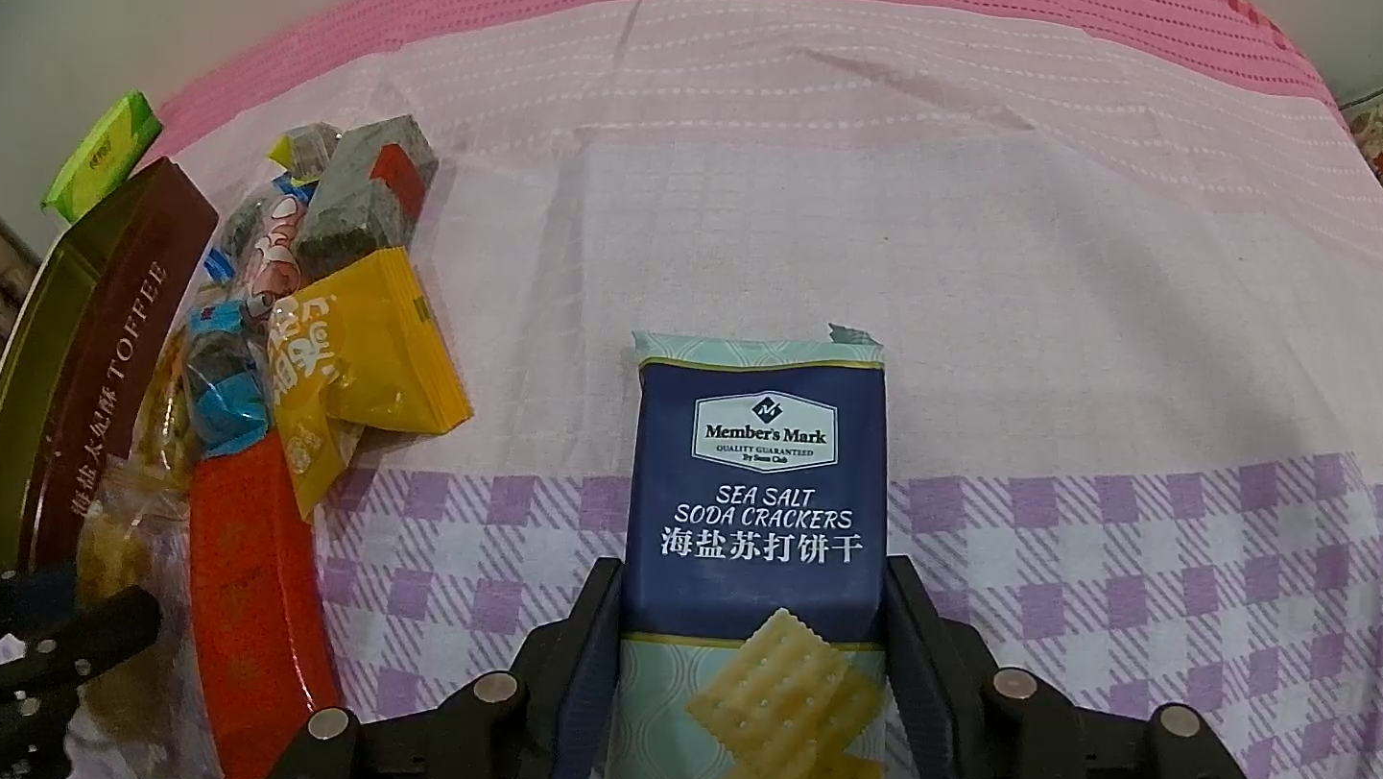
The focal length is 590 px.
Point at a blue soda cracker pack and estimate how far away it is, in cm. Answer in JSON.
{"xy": [750, 707], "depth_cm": 9.5}
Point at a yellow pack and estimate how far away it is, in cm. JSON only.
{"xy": [355, 347], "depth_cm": 12.5}
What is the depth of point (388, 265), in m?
0.151
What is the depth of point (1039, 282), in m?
0.154
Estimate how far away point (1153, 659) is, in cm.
11.0
